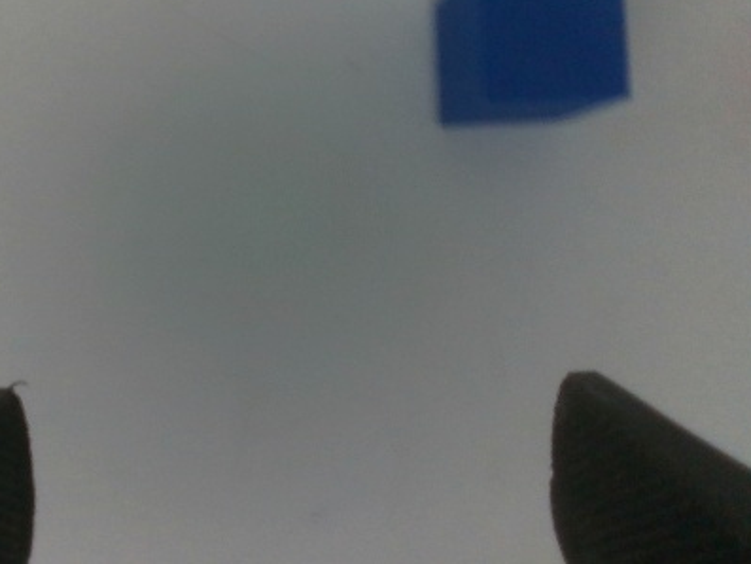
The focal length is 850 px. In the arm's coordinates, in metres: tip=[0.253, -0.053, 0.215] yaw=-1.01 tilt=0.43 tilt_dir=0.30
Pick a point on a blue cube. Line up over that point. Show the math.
Blue cube: at (532, 38)
Spot straight below the gripper: (219, 324)
Error right in the image ≈ 0.099 m
Error up in the image ≈ 0.089 m
Image right, in the arm's axes = (cos(yaw), sin(yaw)) = (cos(-1.01), sin(-1.01)) = (0.532, -0.847)
Image up, in the arm's axes = (-sin(yaw), cos(yaw)) = (0.847, 0.532)
Move = error right × image right + error up × image up = 0.099 × (0.532, -0.847) + 0.089 × (0.847, 0.532) = (0.128, -0.037) m
Goal = tip + move = (0.253, -0.053) + (0.128, -0.037) = (0.381, -0.090) m
Distance to move = √(0.128² + (-0.037)²) = 0.133 m
Lined up to begin with (within 0.02 m)? 0.133 ≥ 0.02, so no
